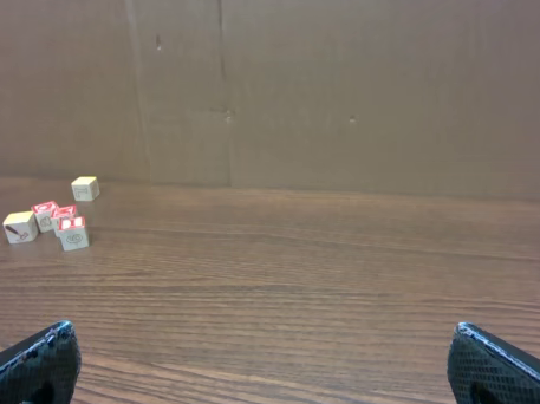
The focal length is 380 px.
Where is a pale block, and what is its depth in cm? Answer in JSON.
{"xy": [66, 212], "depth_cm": 51.2}
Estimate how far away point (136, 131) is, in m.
0.65
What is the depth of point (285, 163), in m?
0.62
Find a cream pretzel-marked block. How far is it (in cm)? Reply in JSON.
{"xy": [73, 235], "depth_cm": 48.0}
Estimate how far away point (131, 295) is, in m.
0.40
